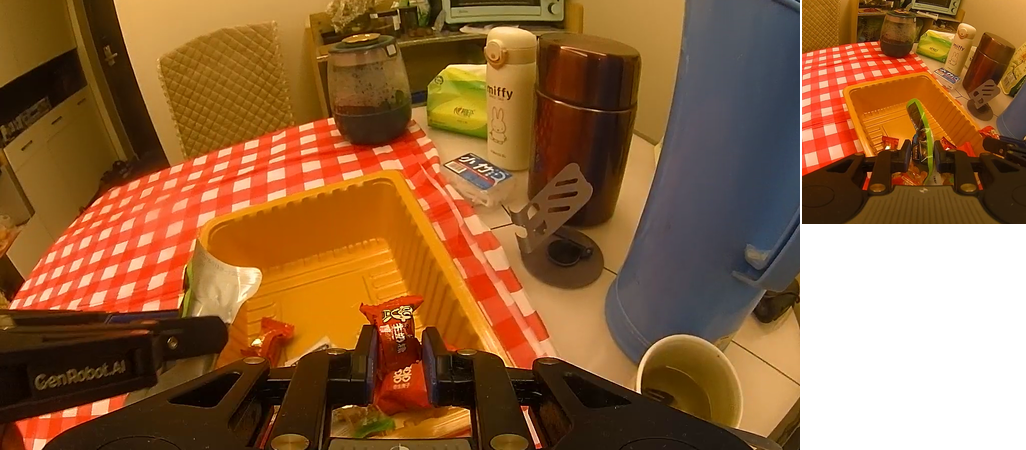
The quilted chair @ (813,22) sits 0.775 metres from the camera.
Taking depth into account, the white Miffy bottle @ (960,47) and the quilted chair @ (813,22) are 1.006 metres apart.
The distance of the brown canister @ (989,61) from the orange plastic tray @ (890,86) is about 0.282 metres.
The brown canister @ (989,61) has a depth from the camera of 0.383 metres.
